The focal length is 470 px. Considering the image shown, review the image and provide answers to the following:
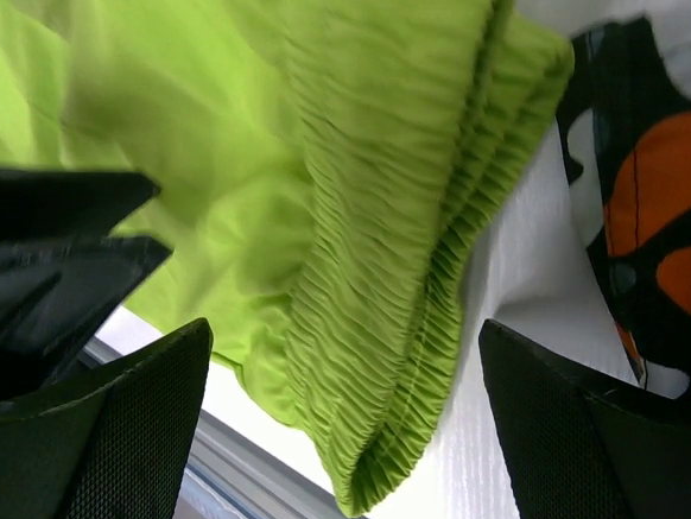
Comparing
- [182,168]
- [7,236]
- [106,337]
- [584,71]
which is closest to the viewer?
[584,71]

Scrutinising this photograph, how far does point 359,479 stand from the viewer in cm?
18.3

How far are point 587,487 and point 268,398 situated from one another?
165mm

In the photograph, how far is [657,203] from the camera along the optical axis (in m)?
0.10

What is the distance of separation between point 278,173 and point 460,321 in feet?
0.29

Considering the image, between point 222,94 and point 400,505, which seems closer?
point 222,94

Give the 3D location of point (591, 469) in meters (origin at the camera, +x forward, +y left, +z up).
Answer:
(0.077, -0.043, -0.037)

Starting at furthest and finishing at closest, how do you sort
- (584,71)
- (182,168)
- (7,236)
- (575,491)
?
1. (182,168)
2. (7,236)
3. (584,71)
4. (575,491)

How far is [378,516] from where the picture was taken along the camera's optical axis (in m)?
0.25

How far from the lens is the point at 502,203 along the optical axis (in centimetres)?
14.2

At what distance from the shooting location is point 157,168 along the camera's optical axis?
0.22 meters

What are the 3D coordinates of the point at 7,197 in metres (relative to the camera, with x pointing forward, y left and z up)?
(0.154, 0.117, 0.021)

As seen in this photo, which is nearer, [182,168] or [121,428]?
[121,428]

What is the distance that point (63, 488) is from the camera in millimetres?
70

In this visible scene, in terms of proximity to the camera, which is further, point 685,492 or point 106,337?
point 106,337

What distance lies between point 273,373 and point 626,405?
0.16 metres

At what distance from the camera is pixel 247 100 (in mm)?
173

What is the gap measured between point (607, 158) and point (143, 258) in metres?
0.15

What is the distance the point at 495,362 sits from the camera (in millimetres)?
126

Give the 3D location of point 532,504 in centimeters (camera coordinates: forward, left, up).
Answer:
(10.1, -4.3, -5.7)

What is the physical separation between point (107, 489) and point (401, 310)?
0.09m

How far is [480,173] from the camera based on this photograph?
12.9cm

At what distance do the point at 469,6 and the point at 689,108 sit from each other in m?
0.05
